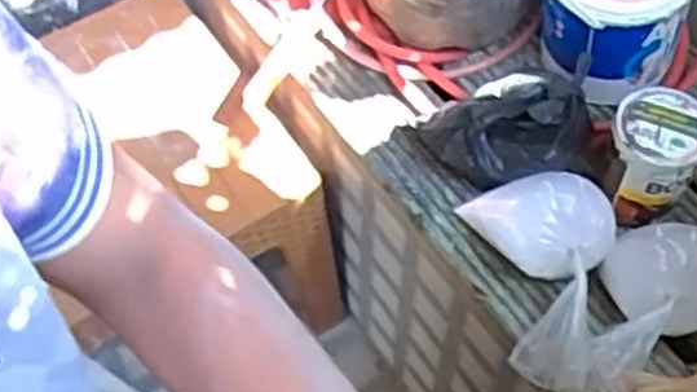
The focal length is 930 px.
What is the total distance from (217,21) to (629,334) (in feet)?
2.509

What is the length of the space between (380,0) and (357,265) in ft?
1.383

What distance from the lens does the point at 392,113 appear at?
4.055 ft

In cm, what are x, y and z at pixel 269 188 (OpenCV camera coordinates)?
(-10.8, -1.1, 128.2)

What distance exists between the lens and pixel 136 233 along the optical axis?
45.7cm

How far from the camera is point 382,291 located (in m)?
1.412

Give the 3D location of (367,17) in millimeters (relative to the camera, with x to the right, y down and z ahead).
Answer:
(26, -240, 1251)

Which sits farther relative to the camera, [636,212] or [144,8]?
[144,8]

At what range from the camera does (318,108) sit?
4.103ft

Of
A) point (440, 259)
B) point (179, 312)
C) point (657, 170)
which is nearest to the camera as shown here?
point (179, 312)

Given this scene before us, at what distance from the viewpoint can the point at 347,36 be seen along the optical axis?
1267 millimetres

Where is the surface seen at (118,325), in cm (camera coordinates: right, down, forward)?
(-11.5, 6.5, 47.2)

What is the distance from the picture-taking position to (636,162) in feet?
3.443

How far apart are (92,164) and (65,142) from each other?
21mm

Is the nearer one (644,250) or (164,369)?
(164,369)

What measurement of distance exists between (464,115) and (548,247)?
0.622 feet

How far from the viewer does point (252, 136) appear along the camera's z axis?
1314 mm

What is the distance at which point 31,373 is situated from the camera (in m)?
0.423

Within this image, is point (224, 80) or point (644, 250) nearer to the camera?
point (644, 250)

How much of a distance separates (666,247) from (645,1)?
0.940 feet

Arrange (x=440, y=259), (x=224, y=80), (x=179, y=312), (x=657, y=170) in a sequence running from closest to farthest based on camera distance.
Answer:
(x=179, y=312) < (x=657, y=170) < (x=440, y=259) < (x=224, y=80)

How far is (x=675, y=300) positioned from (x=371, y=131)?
433 millimetres

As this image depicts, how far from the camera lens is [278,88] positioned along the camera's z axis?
132.9cm
